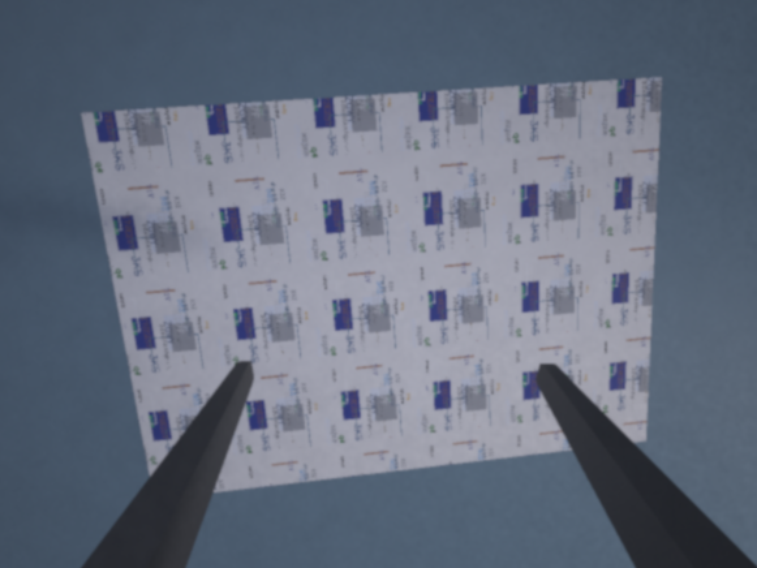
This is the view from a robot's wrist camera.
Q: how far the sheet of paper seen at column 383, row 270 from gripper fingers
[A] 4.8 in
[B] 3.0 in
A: B
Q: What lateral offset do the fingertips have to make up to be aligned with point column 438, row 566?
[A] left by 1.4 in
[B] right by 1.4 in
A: B
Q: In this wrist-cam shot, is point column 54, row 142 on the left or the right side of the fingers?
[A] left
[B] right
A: A
